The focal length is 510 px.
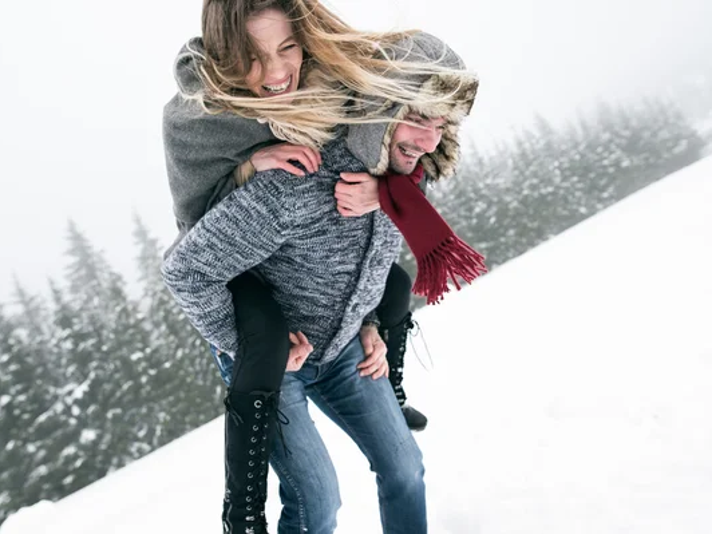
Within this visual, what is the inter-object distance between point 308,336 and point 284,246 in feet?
1.20

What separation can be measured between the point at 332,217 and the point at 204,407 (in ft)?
61.6

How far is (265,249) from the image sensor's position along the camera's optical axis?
1.69 metres

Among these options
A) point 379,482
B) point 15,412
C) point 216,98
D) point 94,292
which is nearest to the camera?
point 216,98

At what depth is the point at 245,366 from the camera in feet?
5.53

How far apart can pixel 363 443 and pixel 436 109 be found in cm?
127

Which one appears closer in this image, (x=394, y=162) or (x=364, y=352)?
(x=394, y=162)

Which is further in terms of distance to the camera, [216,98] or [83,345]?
[83,345]

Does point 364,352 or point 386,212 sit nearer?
point 386,212

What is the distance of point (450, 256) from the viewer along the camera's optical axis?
1811mm

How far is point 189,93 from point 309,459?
1.37 meters

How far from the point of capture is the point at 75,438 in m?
17.5

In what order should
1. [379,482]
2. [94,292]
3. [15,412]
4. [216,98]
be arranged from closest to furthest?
[216,98] < [379,482] < [15,412] < [94,292]

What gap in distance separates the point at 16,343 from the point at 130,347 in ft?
12.0

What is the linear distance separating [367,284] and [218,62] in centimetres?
93

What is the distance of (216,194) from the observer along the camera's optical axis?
1.82m

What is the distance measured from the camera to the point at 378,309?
7.82 ft

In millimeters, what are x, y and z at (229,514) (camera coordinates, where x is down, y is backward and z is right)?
(824, -1690, -421)

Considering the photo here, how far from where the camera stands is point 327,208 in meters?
1.76

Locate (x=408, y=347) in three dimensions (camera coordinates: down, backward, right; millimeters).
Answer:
(1118, -7070, 737)

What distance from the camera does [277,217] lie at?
65.2 inches

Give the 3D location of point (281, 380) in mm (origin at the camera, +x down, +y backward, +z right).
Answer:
(385, -1717, -251)

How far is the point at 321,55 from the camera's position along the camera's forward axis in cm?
167
